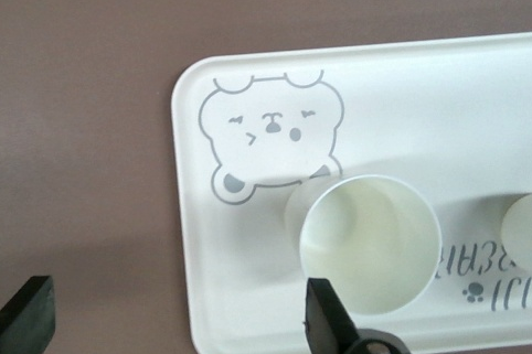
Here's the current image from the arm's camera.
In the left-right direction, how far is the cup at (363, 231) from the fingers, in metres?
0.123 metres right.
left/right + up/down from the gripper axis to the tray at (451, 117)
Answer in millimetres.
188 millimetres right, 65 millimetres up.
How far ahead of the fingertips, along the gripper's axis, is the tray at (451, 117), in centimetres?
15.0 centimetres.
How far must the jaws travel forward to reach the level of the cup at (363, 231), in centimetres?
14.2 centimetres.
